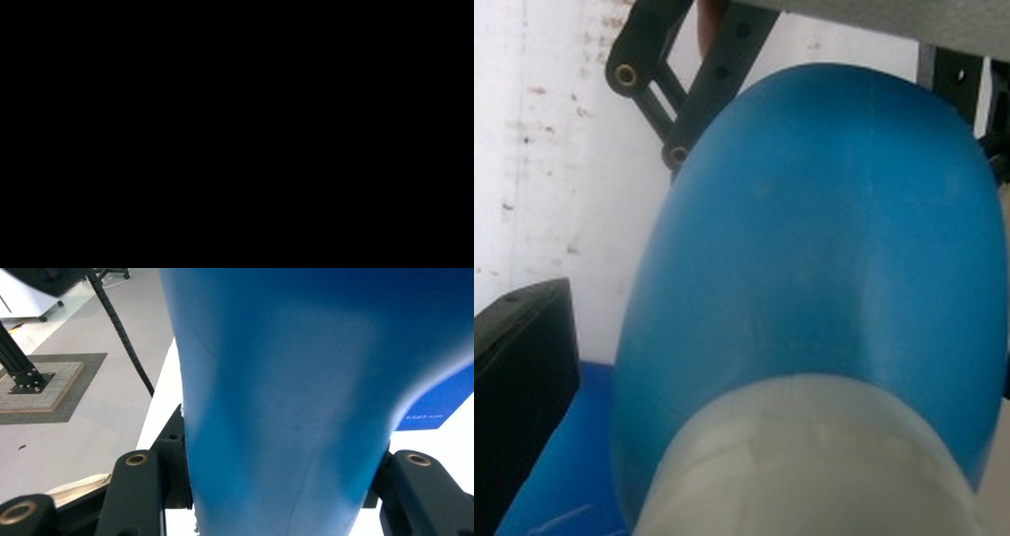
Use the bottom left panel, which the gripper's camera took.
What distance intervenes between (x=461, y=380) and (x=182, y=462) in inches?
12.40

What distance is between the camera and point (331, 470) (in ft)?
0.20

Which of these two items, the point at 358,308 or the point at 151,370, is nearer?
the point at 358,308

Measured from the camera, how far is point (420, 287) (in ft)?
0.12

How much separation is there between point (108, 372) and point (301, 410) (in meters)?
1.93

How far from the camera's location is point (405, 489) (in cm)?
6.4

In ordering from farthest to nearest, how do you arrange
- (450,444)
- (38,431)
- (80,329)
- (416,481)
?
(80,329)
(38,431)
(450,444)
(416,481)

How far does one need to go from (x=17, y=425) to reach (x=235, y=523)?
183.3cm

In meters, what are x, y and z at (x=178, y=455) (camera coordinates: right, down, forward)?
(-0.018, 0.016, 0.075)

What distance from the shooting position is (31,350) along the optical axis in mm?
1913

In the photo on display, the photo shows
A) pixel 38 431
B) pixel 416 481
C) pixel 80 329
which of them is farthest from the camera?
pixel 80 329

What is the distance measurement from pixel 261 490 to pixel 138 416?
1503 mm

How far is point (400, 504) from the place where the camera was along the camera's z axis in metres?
0.07

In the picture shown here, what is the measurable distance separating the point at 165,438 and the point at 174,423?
0.40 inches

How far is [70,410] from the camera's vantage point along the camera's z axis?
1.48 meters

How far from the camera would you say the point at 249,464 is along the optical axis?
61mm

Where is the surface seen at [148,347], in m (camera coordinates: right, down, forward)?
(-0.669, -0.411, 1.839)

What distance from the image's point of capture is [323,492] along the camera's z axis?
0.06 meters

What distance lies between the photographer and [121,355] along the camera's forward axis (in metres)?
1.87

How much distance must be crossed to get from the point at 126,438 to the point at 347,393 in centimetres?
144.0

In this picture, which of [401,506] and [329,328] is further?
[401,506]

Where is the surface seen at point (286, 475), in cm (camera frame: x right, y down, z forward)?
(1.2, 1.8, 6.1)
